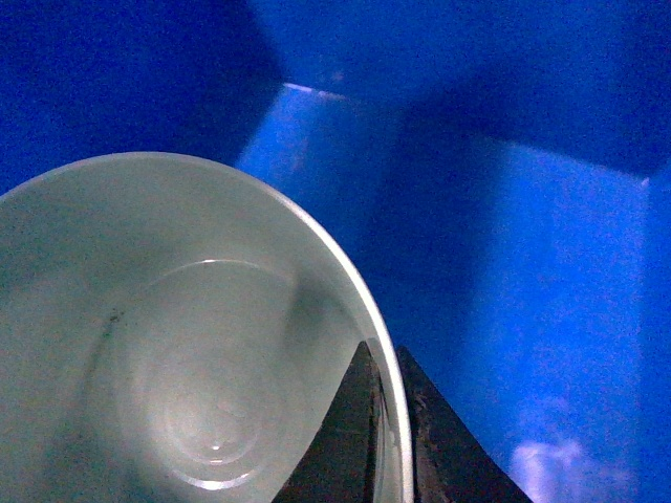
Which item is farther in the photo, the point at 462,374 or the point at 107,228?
the point at 462,374

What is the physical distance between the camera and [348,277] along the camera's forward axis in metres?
0.08

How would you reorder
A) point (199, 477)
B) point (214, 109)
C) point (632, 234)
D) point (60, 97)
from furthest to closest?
point (214, 109)
point (632, 234)
point (60, 97)
point (199, 477)

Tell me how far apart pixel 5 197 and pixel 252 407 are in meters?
0.08

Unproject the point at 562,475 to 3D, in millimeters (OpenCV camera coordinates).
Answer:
(105, 104, 203)

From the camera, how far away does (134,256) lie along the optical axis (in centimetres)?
11.9

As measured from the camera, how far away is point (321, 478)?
0.207 ft

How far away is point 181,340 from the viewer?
0.12 meters

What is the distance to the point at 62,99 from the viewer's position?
209 mm

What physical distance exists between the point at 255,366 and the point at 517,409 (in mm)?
158

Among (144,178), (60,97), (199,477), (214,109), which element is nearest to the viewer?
(144,178)

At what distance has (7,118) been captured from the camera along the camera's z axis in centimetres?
18.6

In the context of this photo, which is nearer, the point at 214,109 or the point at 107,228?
the point at 107,228

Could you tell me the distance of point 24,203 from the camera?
90mm

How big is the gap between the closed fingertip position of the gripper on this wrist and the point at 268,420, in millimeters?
40

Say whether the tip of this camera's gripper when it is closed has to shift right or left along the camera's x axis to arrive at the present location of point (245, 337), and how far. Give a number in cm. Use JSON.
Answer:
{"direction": "left", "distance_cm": 3.7}

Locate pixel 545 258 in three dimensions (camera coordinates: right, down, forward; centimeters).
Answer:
(12.2, -0.1, 25.5)

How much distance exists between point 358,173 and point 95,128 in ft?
0.52

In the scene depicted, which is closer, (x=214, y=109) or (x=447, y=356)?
(x=447, y=356)

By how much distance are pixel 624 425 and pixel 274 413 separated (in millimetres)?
193

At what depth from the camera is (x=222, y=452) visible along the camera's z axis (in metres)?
0.12

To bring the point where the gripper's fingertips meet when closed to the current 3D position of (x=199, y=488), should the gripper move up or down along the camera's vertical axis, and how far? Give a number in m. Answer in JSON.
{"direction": "down", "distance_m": 0.040}

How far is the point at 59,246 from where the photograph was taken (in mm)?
106

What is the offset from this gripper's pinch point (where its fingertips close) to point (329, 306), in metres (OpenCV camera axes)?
(-0.013, -0.012, 0.000)

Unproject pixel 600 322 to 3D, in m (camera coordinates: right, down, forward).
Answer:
(0.144, 0.035, 0.237)

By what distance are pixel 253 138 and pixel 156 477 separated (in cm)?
23.2
